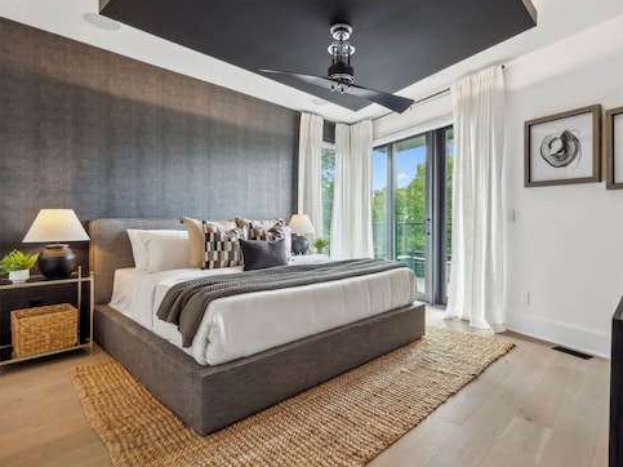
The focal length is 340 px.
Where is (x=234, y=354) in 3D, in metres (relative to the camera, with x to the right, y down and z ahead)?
(-0.39, 0.63, 1.87)

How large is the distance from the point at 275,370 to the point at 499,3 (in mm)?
2712

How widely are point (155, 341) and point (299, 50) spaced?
2.42 m

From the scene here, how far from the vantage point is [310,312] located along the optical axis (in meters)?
2.19

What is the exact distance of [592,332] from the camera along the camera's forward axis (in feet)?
8.47

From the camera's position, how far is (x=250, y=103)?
4350mm

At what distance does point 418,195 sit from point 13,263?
4.05m

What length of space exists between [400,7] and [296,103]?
2.49 meters

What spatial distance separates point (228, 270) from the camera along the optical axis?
3.01m

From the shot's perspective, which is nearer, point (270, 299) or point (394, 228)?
point (270, 299)

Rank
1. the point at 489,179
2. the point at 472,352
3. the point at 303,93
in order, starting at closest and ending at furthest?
the point at 472,352 < the point at 489,179 < the point at 303,93

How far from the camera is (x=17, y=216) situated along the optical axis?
3035 mm

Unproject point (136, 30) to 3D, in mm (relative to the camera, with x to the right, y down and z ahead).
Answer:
(-1434, -1695, 2968)

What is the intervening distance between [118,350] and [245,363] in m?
1.36

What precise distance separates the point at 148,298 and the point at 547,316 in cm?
330

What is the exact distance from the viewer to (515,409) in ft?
6.13

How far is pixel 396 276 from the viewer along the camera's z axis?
2.82 meters

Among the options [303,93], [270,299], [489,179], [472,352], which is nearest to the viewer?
[270,299]

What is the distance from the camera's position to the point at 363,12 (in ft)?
7.38

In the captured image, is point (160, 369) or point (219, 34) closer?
point (160, 369)

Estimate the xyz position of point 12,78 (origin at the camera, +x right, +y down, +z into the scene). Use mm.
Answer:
(-2370, -1253, 2985)

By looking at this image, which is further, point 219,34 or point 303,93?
point 303,93

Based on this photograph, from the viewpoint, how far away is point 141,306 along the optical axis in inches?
101
